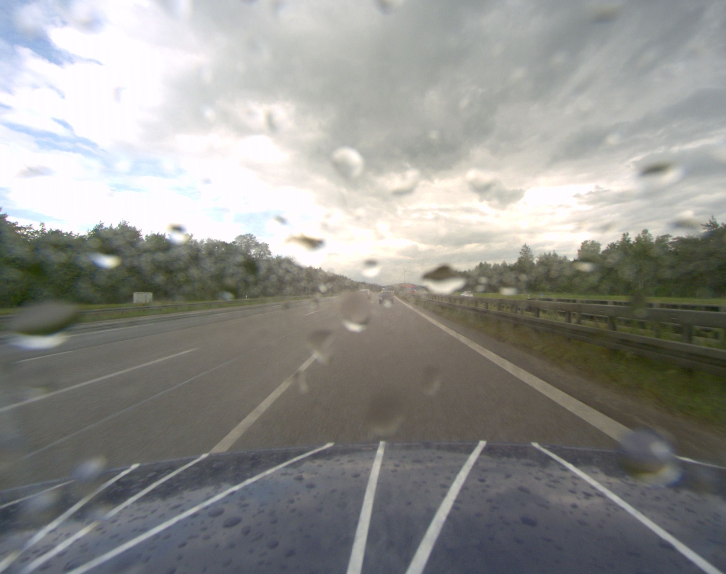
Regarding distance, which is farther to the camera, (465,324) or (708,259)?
(708,259)

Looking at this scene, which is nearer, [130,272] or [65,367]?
[65,367]

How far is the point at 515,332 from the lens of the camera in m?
8.72

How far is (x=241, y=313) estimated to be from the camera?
25.5 m

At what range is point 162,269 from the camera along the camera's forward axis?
45.0 meters

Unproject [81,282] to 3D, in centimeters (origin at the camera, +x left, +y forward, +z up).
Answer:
(2898, 3289, 41)

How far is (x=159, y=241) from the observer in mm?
46837

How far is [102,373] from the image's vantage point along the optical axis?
274 inches

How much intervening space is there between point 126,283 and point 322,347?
42.3 meters

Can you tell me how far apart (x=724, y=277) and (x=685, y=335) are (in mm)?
57716

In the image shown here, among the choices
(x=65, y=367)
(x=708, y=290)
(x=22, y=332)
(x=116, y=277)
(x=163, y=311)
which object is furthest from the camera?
(x=708, y=290)

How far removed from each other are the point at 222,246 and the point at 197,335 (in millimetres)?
63140

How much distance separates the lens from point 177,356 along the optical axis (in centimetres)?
845

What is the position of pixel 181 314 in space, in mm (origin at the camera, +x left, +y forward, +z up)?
(15665, 27016, -2417)

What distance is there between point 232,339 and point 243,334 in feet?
4.39

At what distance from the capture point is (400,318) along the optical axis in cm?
1655

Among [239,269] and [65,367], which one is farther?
[239,269]

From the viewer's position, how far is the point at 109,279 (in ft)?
115

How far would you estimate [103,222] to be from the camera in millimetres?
53053

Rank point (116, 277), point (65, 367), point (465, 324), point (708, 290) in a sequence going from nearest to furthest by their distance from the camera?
1. point (65, 367)
2. point (465, 324)
3. point (116, 277)
4. point (708, 290)

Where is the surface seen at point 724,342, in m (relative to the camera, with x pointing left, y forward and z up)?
(-4.15, 3.08, -0.63)

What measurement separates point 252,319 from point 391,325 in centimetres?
987

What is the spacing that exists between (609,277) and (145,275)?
85393 millimetres
